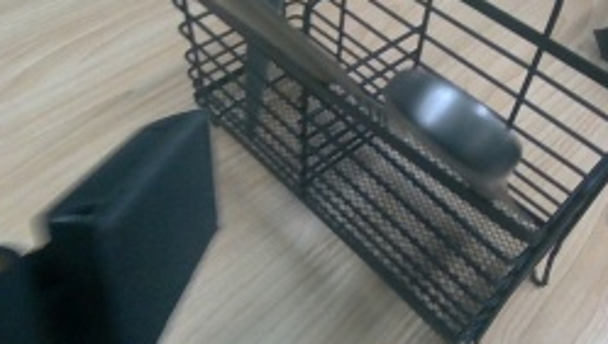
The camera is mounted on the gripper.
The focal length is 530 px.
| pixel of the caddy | <350, 191> |
